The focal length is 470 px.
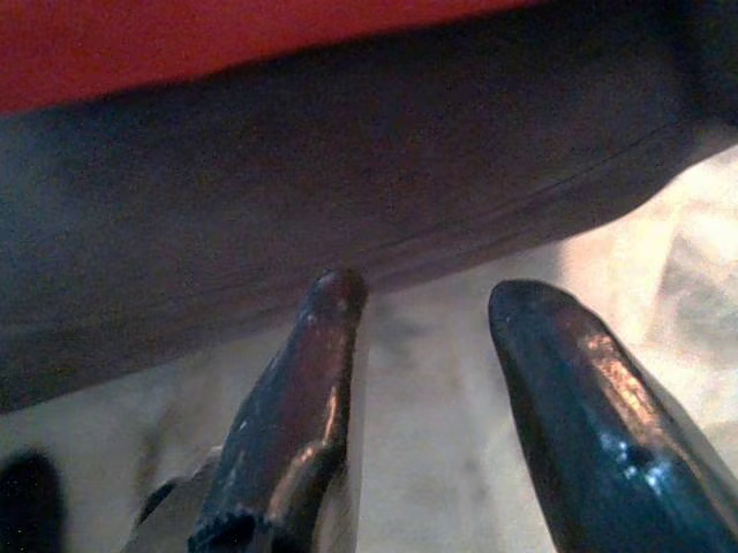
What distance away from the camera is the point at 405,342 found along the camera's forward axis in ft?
2.12

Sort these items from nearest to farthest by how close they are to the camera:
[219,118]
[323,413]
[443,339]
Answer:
[323,413] → [219,118] → [443,339]

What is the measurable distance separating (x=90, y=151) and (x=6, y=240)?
5.5 cm

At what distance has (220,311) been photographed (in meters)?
0.26

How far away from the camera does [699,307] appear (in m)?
0.70

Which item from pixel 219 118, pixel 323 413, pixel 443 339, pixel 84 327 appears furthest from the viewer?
pixel 443 339

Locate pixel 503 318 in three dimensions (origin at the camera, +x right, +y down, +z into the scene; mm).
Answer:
(25, 9, 86)

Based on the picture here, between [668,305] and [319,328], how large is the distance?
77.2 cm

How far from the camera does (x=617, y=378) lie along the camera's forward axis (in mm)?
61

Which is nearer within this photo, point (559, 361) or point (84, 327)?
point (559, 361)

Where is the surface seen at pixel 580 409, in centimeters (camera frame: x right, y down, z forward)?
(2.8, 1.9, 6.1)

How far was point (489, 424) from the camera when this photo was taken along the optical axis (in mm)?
636

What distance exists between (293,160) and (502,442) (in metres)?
0.55

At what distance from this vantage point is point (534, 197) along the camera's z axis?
0.865ft

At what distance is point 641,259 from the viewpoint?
0.70 metres

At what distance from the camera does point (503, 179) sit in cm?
25.3

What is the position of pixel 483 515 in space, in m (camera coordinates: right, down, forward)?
(0.150, 0.328, 0.614)

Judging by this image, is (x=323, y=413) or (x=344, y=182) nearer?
(x=323, y=413)

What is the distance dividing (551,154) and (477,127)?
4.8 centimetres

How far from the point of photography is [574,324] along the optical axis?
0.07 metres

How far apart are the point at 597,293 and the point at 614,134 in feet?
1.59

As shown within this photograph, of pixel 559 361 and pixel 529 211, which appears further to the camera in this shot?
pixel 529 211

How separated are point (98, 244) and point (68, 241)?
0.040 ft
